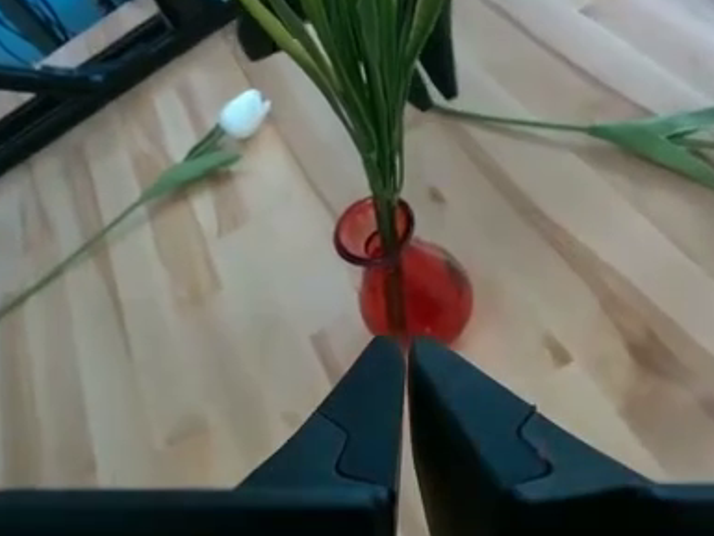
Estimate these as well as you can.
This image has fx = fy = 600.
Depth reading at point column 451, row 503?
Approx. 0.078 m.
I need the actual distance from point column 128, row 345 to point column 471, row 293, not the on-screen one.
Approx. 0.270 m.
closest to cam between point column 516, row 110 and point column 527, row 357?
Point column 527, row 357.
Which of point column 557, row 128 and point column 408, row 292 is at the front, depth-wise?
Point column 408, row 292.
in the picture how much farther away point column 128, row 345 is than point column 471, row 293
Approx. 0.098 m.
